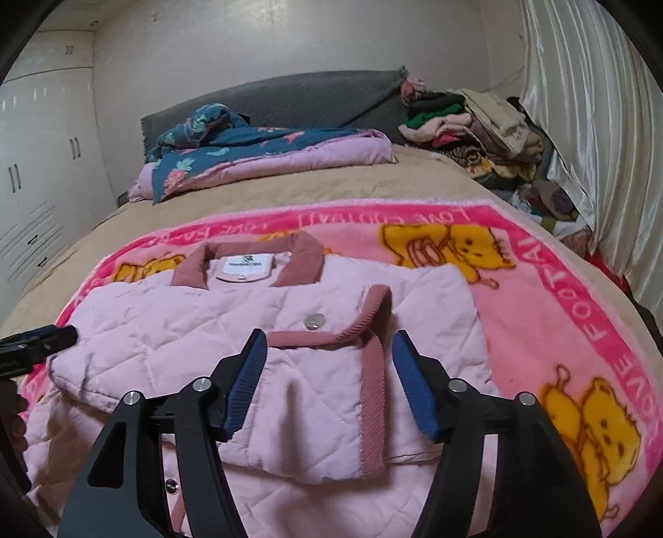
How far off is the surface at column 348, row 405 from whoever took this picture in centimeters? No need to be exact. 13
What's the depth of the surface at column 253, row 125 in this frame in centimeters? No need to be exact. 155
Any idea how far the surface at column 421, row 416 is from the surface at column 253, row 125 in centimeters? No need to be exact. 193
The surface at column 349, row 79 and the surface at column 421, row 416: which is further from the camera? surface at column 349, row 79
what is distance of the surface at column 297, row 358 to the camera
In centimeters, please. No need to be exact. 16
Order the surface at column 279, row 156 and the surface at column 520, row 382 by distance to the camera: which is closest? surface at column 520, row 382
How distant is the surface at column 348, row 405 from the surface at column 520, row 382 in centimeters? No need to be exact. 18
